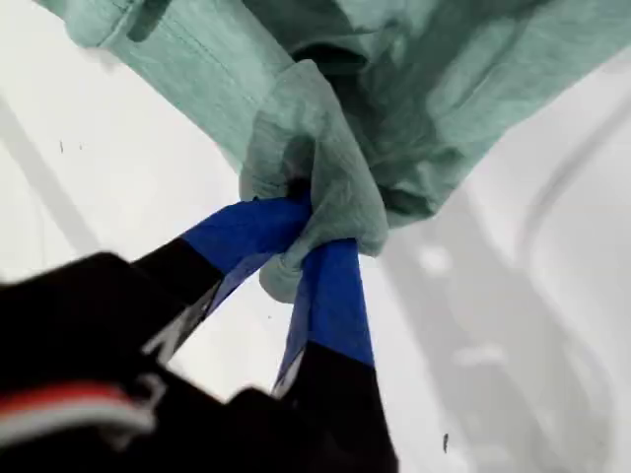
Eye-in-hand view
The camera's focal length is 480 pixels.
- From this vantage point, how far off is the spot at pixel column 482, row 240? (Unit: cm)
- It's about 20.1 cm away.
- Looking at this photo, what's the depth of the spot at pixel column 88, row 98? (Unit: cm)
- About 29.4 cm.
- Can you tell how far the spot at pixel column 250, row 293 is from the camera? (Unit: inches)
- 11.2 in from the camera.
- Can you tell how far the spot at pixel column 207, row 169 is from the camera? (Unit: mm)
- That's 264 mm.
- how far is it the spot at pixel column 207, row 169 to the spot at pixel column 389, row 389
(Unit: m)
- ~0.152 m
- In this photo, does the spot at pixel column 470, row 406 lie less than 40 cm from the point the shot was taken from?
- yes
